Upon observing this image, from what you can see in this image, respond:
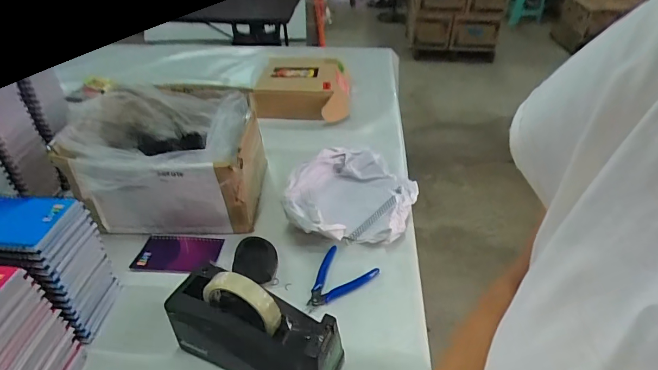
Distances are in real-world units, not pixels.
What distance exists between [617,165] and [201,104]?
29.94 inches

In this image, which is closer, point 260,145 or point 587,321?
point 587,321

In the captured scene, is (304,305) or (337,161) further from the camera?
(337,161)

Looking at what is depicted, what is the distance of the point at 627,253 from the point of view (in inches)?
7.16

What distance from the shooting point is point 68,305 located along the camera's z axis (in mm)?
497

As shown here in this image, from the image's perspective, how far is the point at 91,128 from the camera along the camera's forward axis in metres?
0.720

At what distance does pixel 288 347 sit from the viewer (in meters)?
0.451

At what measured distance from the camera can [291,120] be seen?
1048 mm

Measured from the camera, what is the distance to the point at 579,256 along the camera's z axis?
0.652 ft

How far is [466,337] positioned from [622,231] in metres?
0.227

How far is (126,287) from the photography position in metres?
0.603

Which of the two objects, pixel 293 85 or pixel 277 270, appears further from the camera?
pixel 293 85

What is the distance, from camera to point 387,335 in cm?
53.8

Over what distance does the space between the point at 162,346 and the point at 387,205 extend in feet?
1.375

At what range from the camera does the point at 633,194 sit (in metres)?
0.183

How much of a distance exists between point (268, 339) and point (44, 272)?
0.895 feet

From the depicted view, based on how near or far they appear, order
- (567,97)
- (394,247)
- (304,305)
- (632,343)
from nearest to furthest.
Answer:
(632,343)
(567,97)
(304,305)
(394,247)

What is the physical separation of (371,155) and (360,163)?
3.1cm

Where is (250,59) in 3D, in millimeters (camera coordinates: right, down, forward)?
(-414, -663, 2113)

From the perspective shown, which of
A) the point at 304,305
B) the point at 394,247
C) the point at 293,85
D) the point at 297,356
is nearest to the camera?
the point at 297,356

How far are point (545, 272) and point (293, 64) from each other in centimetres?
113.9

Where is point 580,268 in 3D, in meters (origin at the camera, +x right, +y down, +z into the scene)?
(0.124, 0.041, 0.197)

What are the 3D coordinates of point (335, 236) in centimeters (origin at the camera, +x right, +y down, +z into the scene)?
(1.0, 8.1, 62.8)
